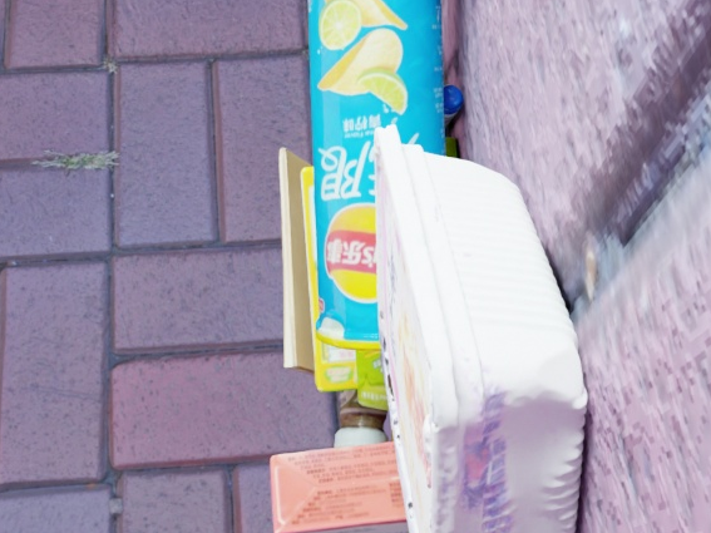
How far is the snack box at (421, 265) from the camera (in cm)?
66.6
